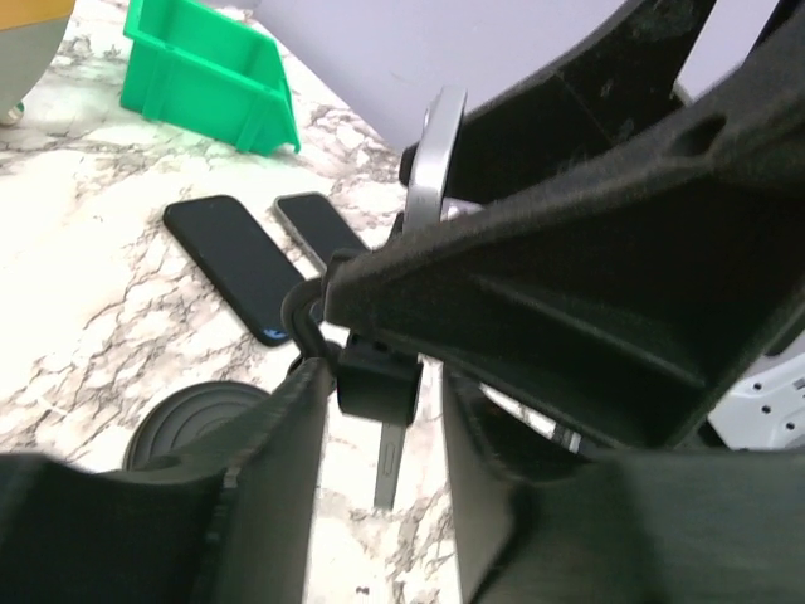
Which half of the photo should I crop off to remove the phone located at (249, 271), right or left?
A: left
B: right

A

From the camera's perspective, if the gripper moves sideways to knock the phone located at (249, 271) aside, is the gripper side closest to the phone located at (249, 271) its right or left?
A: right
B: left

B

